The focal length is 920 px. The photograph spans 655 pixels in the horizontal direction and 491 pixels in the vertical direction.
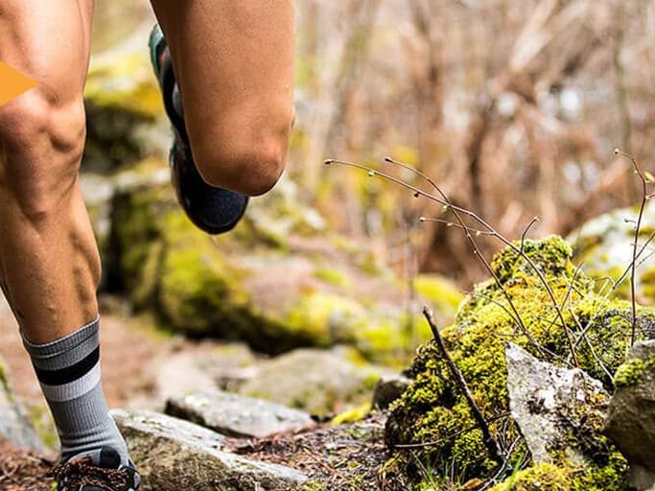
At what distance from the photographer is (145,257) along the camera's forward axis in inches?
291

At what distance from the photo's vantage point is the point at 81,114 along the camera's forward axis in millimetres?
1968

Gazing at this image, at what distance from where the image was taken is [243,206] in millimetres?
3202

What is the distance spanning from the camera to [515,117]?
888 cm

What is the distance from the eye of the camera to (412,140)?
36.4 feet

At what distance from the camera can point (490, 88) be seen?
861cm

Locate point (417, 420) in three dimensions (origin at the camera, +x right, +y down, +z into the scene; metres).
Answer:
(0.21, 0.41, 2.16)

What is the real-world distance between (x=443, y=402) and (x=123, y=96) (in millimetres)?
6925

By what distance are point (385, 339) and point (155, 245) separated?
7.57ft

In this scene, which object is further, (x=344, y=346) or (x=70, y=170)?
(x=344, y=346)

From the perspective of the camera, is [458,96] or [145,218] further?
[458,96]

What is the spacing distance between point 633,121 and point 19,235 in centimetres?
777

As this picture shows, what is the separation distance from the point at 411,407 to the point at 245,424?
109 centimetres

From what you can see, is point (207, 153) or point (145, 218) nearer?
point (207, 153)

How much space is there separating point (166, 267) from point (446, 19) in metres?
4.29

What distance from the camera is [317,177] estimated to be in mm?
10253

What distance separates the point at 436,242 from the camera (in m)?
8.92

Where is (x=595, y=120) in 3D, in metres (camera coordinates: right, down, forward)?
(3.04, -1.42, 10.38)

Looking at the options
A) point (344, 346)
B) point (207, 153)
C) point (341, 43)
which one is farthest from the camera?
point (341, 43)

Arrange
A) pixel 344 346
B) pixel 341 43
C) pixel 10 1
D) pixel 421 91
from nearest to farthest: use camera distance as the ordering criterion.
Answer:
pixel 10 1 < pixel 344 346 < pixel 421 91 < pixel 341 43

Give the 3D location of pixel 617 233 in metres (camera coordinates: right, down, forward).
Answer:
(1.51, -0.06, 4.74)

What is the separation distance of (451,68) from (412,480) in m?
8.39

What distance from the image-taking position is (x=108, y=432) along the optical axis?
7.10ft
